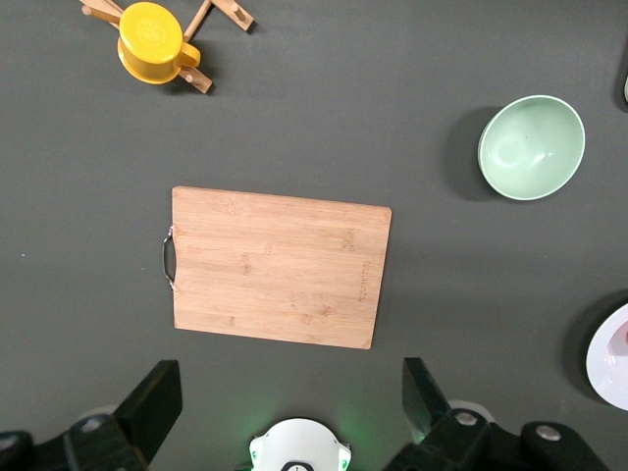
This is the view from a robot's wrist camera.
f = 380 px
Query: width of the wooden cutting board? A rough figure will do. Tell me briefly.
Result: My estimate is 32 centimeters.
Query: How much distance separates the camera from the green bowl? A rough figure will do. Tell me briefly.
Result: It's roughly 53 centimeters from the lens.
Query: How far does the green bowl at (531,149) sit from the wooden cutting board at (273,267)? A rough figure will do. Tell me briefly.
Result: It's about 41 centimeters.
